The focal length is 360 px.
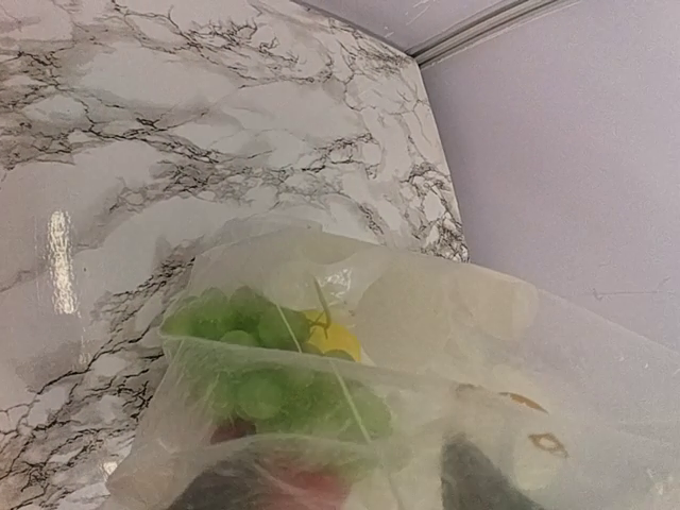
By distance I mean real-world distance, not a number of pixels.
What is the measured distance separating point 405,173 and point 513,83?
249 millimetres

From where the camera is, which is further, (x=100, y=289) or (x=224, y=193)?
(x=224, y=193)

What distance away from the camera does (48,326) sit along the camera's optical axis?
155 mm

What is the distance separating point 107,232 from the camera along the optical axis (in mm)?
190

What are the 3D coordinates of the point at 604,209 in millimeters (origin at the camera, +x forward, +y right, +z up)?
(403, 354, 72)

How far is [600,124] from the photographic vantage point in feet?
1.269

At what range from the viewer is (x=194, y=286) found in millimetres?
223

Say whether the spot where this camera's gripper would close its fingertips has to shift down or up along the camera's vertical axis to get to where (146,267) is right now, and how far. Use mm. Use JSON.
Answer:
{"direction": "up", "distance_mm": 50}

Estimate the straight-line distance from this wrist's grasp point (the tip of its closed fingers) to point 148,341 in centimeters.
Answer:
16.4

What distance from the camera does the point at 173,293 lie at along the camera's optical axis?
216 millimetres

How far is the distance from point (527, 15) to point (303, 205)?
470 mm

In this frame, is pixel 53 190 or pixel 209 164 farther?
pixel 209 164

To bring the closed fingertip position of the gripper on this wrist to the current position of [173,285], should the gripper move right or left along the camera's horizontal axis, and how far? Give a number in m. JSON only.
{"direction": "left", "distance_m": 0.115}

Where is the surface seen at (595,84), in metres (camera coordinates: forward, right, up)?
(0.380, 0.351, 0.251)

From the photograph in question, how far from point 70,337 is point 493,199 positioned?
21.37 inches

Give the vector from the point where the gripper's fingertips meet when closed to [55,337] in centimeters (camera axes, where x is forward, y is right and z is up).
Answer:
(6.4, -16.9, 1.0)

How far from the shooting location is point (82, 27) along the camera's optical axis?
0.588 ft

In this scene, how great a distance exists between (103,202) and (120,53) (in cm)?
12.1

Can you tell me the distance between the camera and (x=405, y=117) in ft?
1.508

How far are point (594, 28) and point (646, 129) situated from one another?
0.551 feet

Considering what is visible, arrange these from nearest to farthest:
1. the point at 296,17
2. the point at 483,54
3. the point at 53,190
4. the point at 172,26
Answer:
the point at 53,190, the point at 172,26, the point at 296,17, the point at 483,54

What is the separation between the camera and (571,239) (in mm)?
442

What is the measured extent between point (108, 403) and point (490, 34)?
65.7cm

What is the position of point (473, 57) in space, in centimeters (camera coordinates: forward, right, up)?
(50.0, 20.8, 33.6)

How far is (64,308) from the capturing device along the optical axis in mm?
164

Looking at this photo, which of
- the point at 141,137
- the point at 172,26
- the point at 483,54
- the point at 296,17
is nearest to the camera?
the point at 141,137
